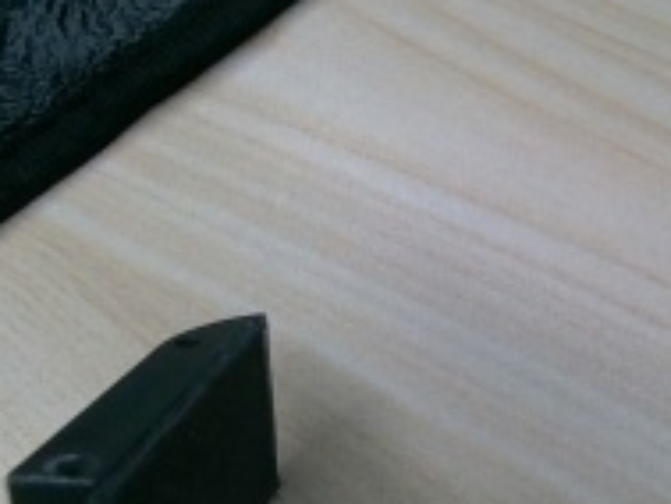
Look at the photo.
Checking: how far is pixel (449, 321) from my camera right now (inches)? No need to be exact. 4
How far into the scene is pixel (473, 30), counting from the camera (inches)? No need to be exact. 6
what depth is pixel (552, 37) at
Use inches. No need to be exact. 5
